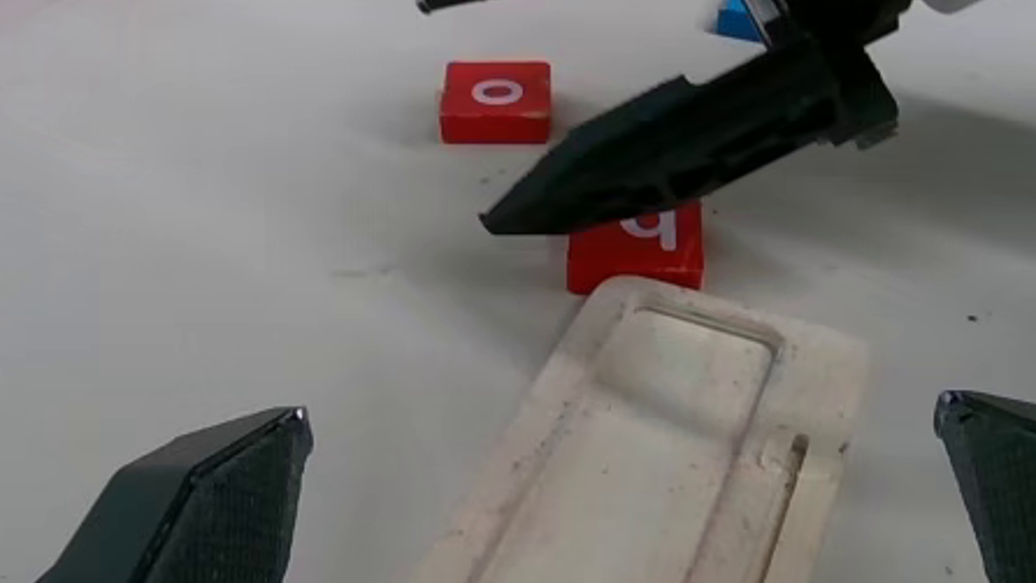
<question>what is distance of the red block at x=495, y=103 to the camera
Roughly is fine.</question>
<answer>It's 25 cm away.</answer>
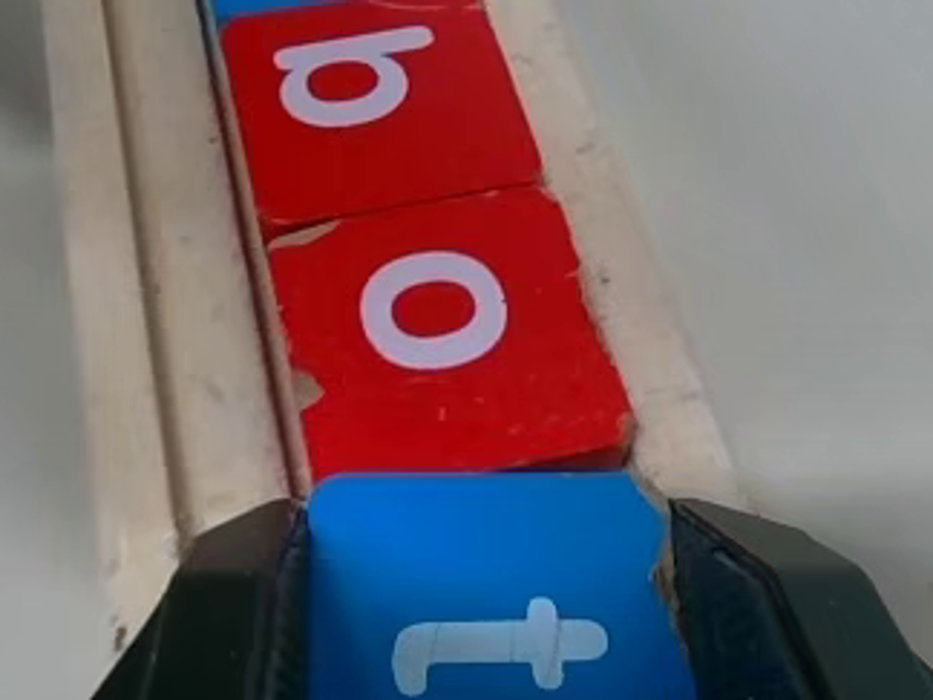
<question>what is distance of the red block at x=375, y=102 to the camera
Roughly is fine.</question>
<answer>It's 11 cm away.</answer>
